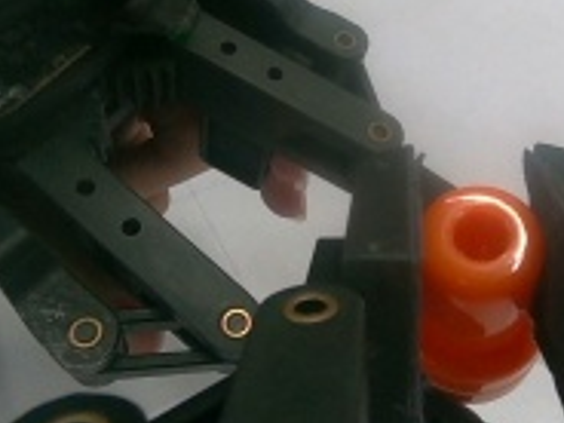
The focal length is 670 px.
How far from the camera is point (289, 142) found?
14.0 cm

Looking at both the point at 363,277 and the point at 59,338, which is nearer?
the point at 363,277

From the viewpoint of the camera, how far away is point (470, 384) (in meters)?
0.095

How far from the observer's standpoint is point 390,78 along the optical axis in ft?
1.137

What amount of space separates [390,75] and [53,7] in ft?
0.827

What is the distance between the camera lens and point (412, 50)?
1.188ft

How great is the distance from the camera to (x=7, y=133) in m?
0.117

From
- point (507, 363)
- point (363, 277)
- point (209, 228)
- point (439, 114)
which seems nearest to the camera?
point (363, 277)

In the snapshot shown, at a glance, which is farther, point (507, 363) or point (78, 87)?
point (78, 87)

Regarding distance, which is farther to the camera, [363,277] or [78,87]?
[78,87]

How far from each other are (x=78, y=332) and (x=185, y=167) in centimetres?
7.7

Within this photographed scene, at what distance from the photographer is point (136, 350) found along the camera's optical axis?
0.120m

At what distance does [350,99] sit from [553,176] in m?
0.059

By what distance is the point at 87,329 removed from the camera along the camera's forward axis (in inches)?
4.35

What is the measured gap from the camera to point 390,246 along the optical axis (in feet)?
0.227

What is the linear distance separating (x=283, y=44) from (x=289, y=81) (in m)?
0.013

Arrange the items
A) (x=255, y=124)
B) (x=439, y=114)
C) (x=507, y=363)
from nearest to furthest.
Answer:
(x=507, y=363)
(x=255, y=124)
(x=439, y=114)

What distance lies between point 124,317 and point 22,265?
0.017m

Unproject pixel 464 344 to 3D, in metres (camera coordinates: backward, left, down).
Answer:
(-0.095, -0.026, 0.019)

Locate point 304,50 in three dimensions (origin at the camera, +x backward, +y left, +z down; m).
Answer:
(-0.139, -0.005, -0.034)

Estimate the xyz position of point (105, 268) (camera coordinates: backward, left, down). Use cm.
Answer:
(-11.8, 2.8, 0.9)

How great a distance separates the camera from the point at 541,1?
0.374m

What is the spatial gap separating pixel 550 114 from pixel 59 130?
0.245 m
